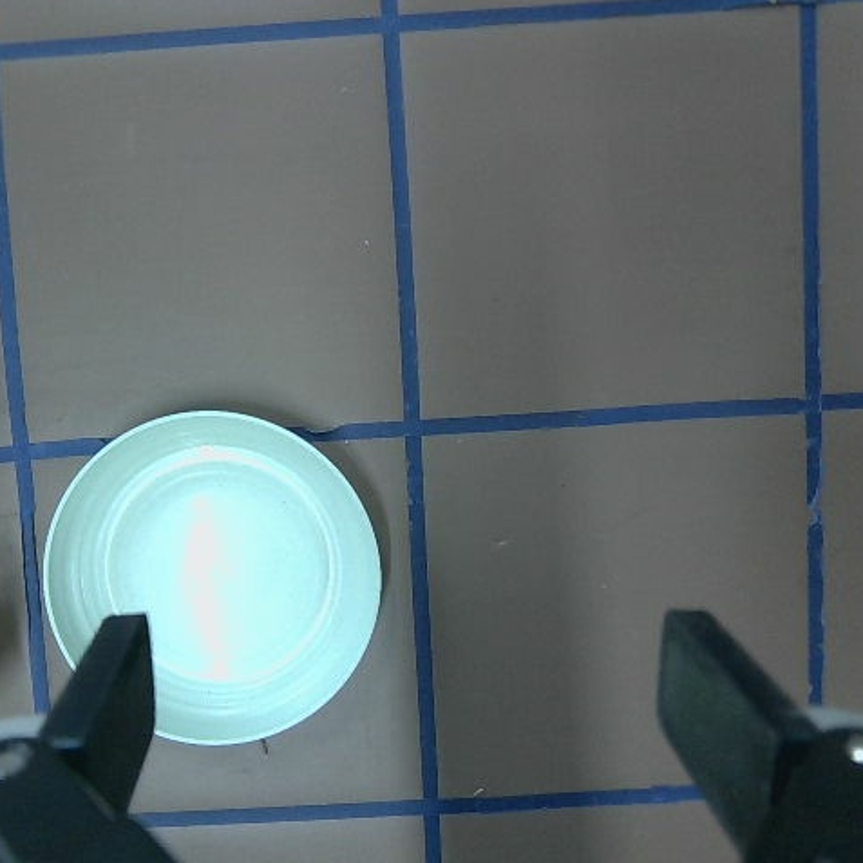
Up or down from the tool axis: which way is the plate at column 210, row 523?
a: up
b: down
b
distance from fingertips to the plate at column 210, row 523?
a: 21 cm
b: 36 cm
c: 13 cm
b
